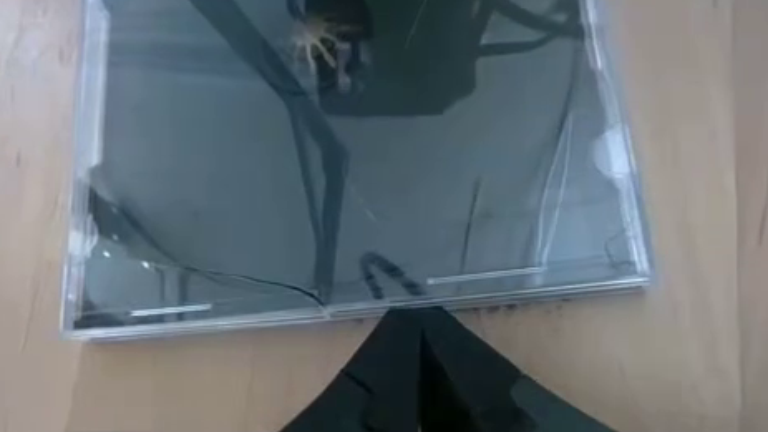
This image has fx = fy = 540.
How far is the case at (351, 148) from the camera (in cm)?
12.1
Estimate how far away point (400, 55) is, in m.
0.115
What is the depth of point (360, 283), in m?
0.107
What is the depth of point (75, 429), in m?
0.117
